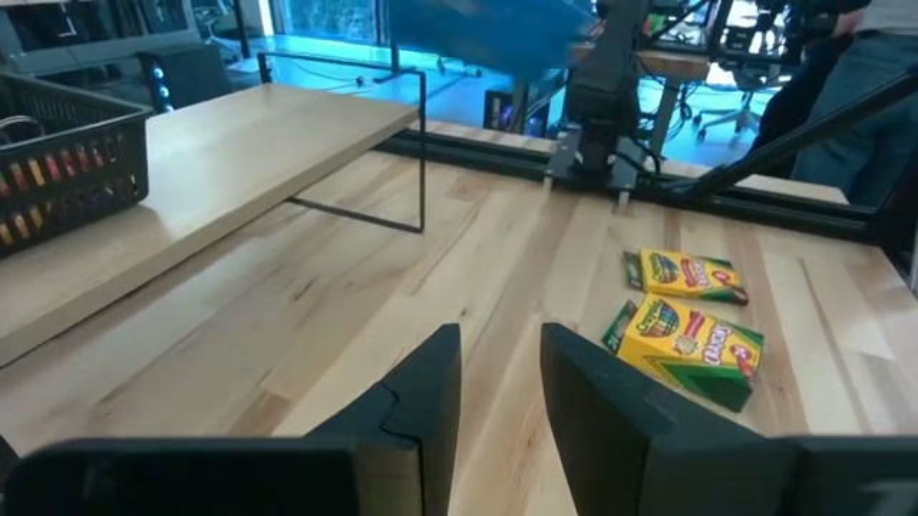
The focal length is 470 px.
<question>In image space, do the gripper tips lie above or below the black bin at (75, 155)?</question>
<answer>The gripper tips appear below the black bin at (75, 155) in the photo.</answer>
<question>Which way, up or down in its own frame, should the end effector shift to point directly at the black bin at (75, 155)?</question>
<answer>Move the gripper up.</answer>
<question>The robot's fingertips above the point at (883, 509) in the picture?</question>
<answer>Yes.</answer>
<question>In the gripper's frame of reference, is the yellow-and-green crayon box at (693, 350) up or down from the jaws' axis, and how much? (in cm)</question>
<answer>It's 13.2 centimetres down.</answer>
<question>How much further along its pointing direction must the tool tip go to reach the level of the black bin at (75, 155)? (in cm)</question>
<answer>That'd be 14.6 centimetres.</answer>
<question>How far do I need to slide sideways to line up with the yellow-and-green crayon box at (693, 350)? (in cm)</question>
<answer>Looks like 17.0 centimetres right.</answer>
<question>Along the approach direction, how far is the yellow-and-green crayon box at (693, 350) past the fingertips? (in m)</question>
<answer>0.219 metres along the approach axis.</answer>
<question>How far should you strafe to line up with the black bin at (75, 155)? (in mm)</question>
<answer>212 millimetres left.</answer>
